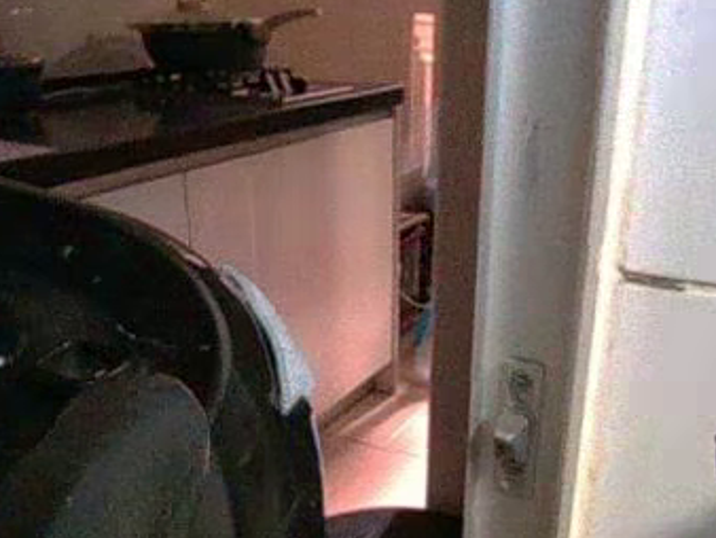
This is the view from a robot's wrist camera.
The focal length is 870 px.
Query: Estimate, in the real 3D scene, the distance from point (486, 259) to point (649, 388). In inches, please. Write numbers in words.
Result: Three inches.
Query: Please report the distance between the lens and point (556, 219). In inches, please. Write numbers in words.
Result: Thirteen inches.
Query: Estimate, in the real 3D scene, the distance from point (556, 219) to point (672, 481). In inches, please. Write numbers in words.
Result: Five inches.
